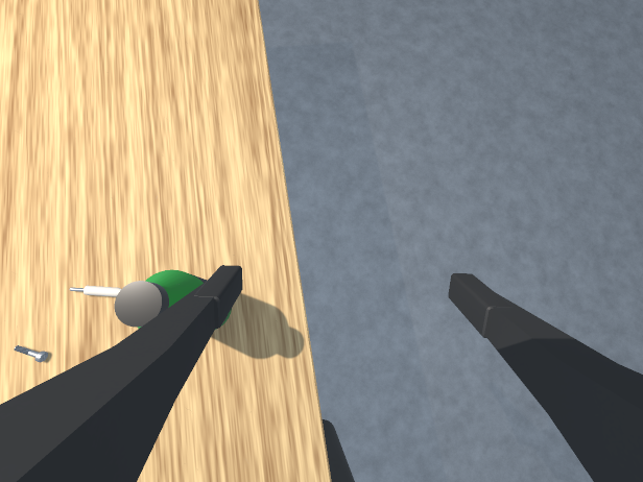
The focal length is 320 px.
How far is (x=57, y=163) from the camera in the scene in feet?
1.327

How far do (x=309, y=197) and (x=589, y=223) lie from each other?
1.206 m

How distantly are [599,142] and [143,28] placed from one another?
1847 mm

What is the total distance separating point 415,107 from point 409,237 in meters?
0.596

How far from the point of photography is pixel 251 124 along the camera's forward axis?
0.441 metres

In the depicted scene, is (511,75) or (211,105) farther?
(511,75)

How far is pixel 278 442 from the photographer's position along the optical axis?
1.185ft

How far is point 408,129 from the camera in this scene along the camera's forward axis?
1.398 meters

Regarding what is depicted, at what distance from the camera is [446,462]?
112.9 cm

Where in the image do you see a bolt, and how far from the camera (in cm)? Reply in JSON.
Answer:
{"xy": [31, 353], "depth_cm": 34.9}

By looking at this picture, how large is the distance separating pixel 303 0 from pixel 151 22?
1.322 metres

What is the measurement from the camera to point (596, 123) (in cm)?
149.8

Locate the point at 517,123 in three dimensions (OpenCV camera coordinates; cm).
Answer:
(88.9, -53.4, 145.7)

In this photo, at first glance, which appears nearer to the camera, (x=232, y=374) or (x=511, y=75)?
(x=232, y=374)

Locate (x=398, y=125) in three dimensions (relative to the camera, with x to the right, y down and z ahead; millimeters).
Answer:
(335, -505, 1397)

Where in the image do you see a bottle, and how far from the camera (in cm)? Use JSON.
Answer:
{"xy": [153, 297], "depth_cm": 21.1}

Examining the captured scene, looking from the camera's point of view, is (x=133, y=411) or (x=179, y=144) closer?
(x=133, y=411)

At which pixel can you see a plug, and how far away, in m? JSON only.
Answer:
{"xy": [98, 290], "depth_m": 0.367}

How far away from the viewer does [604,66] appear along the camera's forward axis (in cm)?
157.5

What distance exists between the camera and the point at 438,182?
135.8 centimetres
